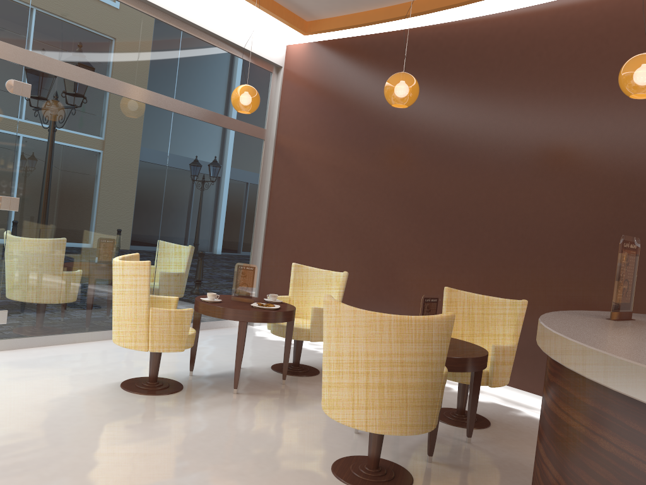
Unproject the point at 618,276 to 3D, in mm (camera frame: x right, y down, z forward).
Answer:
(1428, 166, 2703)

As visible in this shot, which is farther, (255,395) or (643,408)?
(255,395)

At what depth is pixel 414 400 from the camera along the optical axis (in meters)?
2.92

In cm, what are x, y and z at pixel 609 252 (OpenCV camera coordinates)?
(243, 8, 474)

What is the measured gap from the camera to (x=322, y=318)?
16.9ft

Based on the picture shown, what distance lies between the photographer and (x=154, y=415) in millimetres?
3786

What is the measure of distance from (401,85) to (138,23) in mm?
2933

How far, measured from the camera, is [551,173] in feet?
17.1

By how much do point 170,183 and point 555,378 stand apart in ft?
16.5

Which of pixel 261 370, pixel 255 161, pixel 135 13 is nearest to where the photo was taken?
pixel 261 370

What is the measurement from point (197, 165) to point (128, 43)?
1510 millimetres

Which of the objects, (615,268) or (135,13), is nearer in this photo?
(615,268)

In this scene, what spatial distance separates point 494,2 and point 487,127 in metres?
1.26

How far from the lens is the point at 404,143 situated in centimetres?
637

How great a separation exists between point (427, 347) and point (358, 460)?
0.99 meters

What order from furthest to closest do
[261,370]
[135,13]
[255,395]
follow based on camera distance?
1. [135,13]
2. [261,370]
3. [255,395]

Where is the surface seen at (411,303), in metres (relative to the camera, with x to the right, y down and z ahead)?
(0.98, 0.67, 6.19)

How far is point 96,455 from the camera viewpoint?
309cm

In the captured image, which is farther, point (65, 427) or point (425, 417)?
point (65, 427)

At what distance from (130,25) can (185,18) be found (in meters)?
0.67

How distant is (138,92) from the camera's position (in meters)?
5.80

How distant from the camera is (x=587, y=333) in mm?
2084

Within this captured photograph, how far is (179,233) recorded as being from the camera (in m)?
6.45
